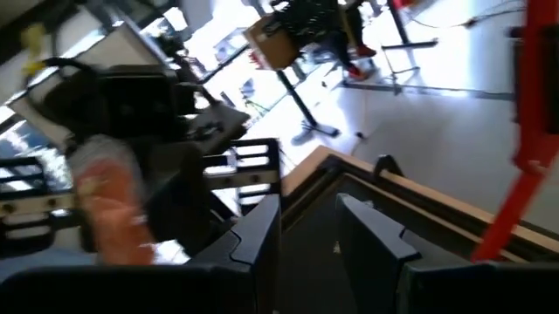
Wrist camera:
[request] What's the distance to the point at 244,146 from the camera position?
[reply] 21.4 centimeters.
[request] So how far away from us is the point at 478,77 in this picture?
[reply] 211.7 centimeters.
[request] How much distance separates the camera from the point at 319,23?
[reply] 221.7 centimeters.
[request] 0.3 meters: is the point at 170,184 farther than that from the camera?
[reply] No.
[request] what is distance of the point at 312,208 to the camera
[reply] 67.9 centimeters.
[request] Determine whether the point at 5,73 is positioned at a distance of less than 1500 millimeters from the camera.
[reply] No.
